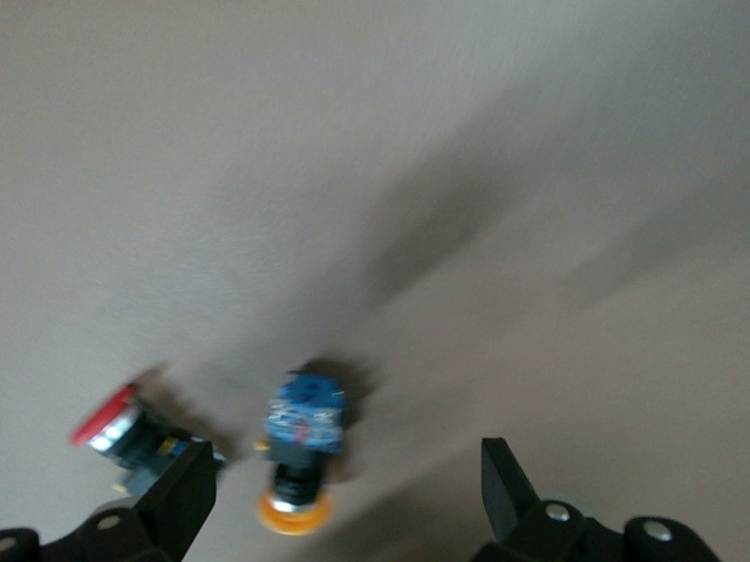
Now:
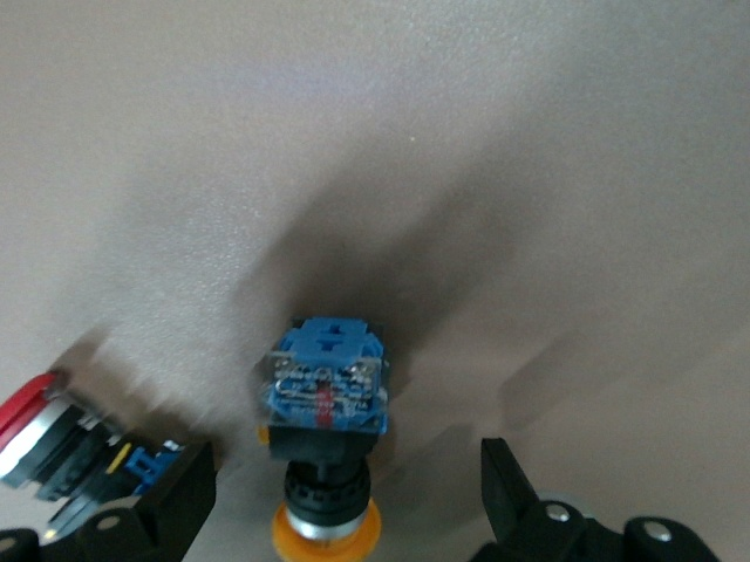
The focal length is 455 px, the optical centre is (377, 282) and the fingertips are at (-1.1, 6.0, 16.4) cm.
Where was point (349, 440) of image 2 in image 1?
[316, 455]
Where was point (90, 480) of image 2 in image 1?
[152, 459]
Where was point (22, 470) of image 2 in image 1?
[112, 448]
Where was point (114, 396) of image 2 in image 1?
[168, 405]
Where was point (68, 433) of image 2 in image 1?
[138, 427]
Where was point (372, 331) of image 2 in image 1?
[340, 388]
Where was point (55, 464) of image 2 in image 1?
[131, 446]
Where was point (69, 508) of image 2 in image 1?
[138, 475]
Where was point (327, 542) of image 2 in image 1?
[298, 515]
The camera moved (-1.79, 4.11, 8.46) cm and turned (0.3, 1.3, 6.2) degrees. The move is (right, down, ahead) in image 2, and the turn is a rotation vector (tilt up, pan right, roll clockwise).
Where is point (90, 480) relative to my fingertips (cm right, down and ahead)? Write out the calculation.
Same point in image 1: (152, 459)
Lens distortion: small
Corrected for the turn = (152, 459) rotated by (-0.3, -1.3, -6.2) degrees = (159, 488)
Shift in x = 159 − 90 = 69 px
Pixels from centre = 159 − 377 = -218 px
Depth = (focal length × move right − pixels from centre × move ahead) ÷ shift = (455 × (-1.79) − (-218) × 8.46) ÷ 69 = (-814.45 − (-1844.28)) ÷ 69 = 1029.83 ÷ 69 = 14.9 cm
Right of the camera ≈ -9.5 cm
Down from the camera ≈ 6.6 cm
Offset = (right, down, depth) − fingertips = (-9.5, 6.6, 14.9) − (-1.1, 6.0, 16.4) = (-8.4, 0.6, -1.5) cm
Between the fingers? no
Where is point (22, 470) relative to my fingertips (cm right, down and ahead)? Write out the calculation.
Same point in image 1: (112, 448)
Lens distortion: small
Corrected for the turn = (112, 448) rotated by (-0.3, -1.3, -6.2) degrees = (117, 482)
Shift in x = 117 − 22 = 95 px
Pixels from centre = 117 − 377 = -260 px
Depth = (focal length × move right − pixels from centre × move ahead) ÷ shift = (455 × (-1.79) − (-260) × 8.46) ÷ 95 = (-814.45 − (-2199.6)) ÷ 95 = 1385.15 ÷ 95 = 14.6 cm
Right of the camera = (x − centre x) × depth ÷ focal length = (22 − 377) × 14.6 ÷ 455 = -11.4 cm
Down from the camera = (y − centre y) × depth ÷ focal length = (470 − 282) × 14.6 ÷ 455 = 6.0 cm
Offset = (right, down, depth) − fingertips = (-11.4, 6.0, 14.6) − (-1.1, 6.0, 16.4) = (-10.3, 0.0, -1.8) cm
Between the fingers? no
